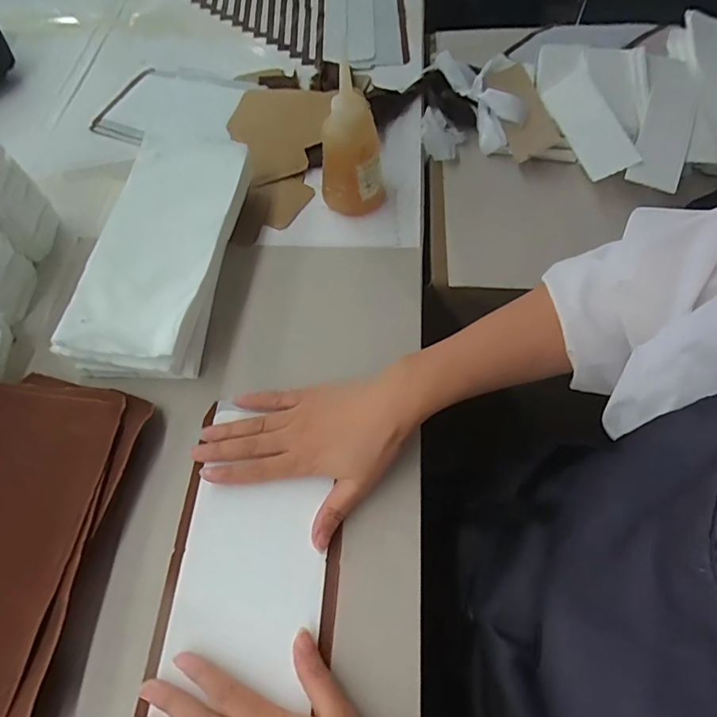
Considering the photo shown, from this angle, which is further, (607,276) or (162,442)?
(162,442)

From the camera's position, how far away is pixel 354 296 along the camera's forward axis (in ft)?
1.652

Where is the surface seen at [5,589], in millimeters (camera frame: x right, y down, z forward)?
(-241, 158, 358)

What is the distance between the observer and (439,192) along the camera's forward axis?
0.606 meters

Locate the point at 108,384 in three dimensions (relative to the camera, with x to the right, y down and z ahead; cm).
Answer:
(-22.8, 2.4, 47.8)

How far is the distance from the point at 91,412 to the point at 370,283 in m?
0.269

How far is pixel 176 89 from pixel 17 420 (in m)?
0.486

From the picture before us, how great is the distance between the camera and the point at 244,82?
0.662 metres

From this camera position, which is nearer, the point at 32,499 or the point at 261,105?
the point at 32,499

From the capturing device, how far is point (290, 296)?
503 mm

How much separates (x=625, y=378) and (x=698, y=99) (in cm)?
58.3

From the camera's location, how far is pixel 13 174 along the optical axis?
0.498 meters

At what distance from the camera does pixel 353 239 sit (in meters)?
0.535

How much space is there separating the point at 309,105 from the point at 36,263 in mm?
340

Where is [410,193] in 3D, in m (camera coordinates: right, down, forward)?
(0.057, -0.181, 0.575)

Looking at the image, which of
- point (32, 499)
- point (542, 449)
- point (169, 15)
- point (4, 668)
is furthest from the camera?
point (169, 15)

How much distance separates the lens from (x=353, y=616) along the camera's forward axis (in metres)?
0.386

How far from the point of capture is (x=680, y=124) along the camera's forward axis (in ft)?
2.414

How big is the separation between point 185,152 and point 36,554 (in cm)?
39.1

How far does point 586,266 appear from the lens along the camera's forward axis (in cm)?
39.6

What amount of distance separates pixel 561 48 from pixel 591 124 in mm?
190

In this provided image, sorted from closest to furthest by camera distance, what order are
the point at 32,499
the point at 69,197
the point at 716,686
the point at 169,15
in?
the point at 716,686 → the point at 32,499 → the point at 69,197 → the point at 169,15

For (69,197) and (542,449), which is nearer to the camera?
(542,449)
